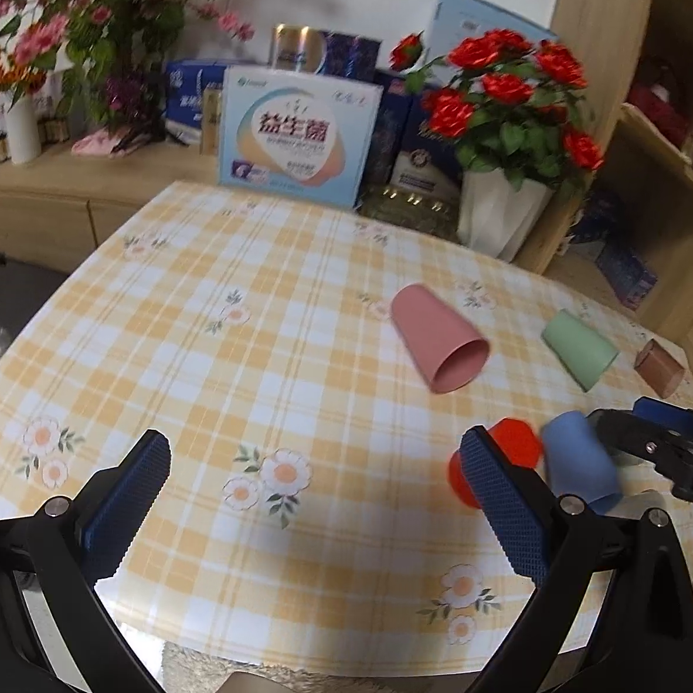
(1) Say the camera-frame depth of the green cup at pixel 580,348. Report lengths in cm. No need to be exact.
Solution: ~37 centimetres
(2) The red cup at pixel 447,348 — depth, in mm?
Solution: ~305 millimetres
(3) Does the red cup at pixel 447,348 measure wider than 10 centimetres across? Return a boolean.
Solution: False
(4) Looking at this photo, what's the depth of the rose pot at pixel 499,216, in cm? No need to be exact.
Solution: ~53 centimetres
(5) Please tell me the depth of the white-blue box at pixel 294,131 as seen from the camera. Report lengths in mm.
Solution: ~570 millimetres
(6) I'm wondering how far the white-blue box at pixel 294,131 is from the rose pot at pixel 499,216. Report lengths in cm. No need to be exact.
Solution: ~38 centimetres
